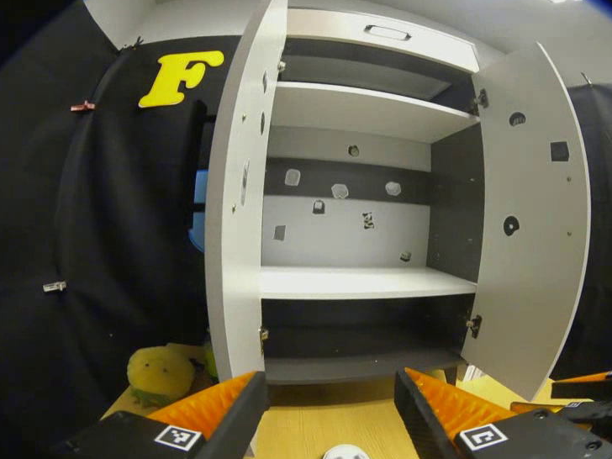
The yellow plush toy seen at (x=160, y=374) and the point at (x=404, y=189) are 86.3 centimetres apart.
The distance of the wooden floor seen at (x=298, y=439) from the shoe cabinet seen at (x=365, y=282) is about 40.6 centimetres.
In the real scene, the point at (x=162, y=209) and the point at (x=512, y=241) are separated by 94.2 centimetres, point to point.
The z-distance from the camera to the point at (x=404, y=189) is 75.5 centimetres.
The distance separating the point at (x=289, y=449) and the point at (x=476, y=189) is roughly 74.9 centimetres.
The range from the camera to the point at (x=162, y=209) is 78.7 centimetres.
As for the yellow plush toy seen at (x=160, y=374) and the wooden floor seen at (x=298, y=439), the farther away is the yellow plush toy.
